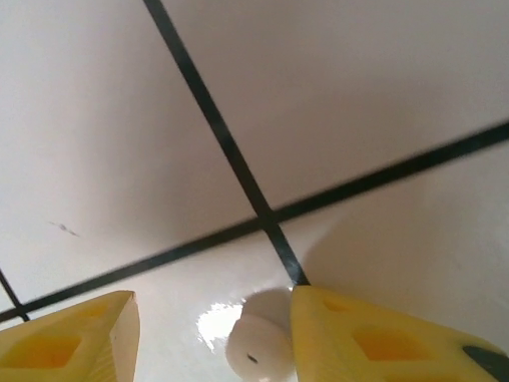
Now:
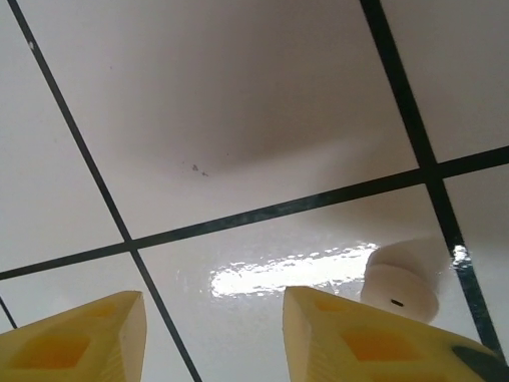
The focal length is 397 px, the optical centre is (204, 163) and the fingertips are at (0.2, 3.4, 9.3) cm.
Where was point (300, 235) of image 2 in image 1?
[169, 289]
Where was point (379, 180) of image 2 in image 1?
[226, 231]
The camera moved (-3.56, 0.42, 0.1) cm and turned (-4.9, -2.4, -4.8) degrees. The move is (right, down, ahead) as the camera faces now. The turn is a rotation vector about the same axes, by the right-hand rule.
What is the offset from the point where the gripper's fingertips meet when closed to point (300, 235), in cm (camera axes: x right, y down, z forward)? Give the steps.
In image 1: (169, 289)
Lens distortion: small
Corrected for the turn = (169, 289) rotated by (4.9, 2.4, 4.8) degrees = (178, 250)
Disparity in x = 178 − 300 = -122 px
Pixels from centre = 178 − 204 = -26 px
Depth = (focal length × move right − pixels from centre × move ahead) / disparity = (397 × (-3.56) − (-26) × 0.1) / (-122) = (-1413.32 − (-2.6)) / (-122) = -1410.72 / (-122) = 11.6 cm
Right of the camera = (x − centre x) × depth / focal length = (300 − 204) × 11.6 / 397 = 2.8 cm
Down from the camera = (y − centre y) × depth / focal length = (235 − 163) × 11.6 / 397 = 2.1 cm
From the fingertips = (right, down, depth) − fingertips = (2.8, 2.1, 11.6) − (0.2, 3.4, 9.3) = (2.6, -1.3, 2.3) cm
Would the fingertips close on that exact spot? no
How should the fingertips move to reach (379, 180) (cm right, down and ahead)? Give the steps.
In image 1: (226, 231)
Lens distortion: small
Corrected for the turn = (226, 231) rotated by (4.9, 2.4, 4.8) degrees = (238, 199)
Disparity in x = 238 − 379 = -141 px
Pixels from centre = 238 − 204 = 34 px
Depth = (focal length × move right − pixels from centre × move ahead) / disparity = (397 × (-3.56) − 34 × 0.1) / (-141) = (-1413.32 − 3.4) / (-141) = -1416.72 / (-141) = 10.0 cm
Right of the camera = (x − centre x) × depth / focal length = (379 − 204) × 10.0 / 397 = 4.4 cm
Down from the camera = (y − centre y) × depth / focal length = (180 − 163) × 10.0 / 397 = 0.4 cm
From the fingertips = (right, down, depth) − fingertips = (4.4, 0.4, 10.0) − (0.2, 3.4, 9.3) = (4.2, -3.0, 0.7) cm
Would the fingertips close on that exact spot? no
